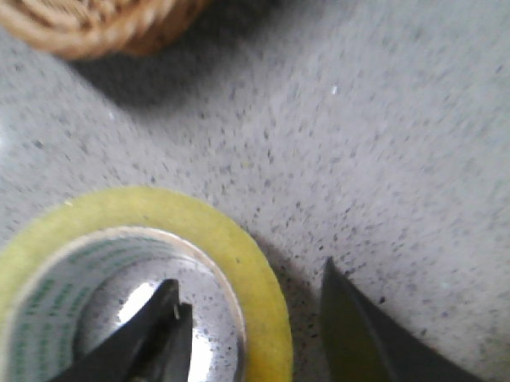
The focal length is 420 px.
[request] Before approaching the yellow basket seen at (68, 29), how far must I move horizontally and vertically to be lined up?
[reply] 66 millimeters to the left, 73 millimeters up.
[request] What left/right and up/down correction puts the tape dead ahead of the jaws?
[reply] 40 millimeters to the left, 14 millimeters up.
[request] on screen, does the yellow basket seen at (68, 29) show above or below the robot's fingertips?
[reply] Above.
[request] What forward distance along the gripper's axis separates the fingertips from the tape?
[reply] 36 millimeters.
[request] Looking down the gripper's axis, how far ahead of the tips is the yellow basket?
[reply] 62 millimeters.
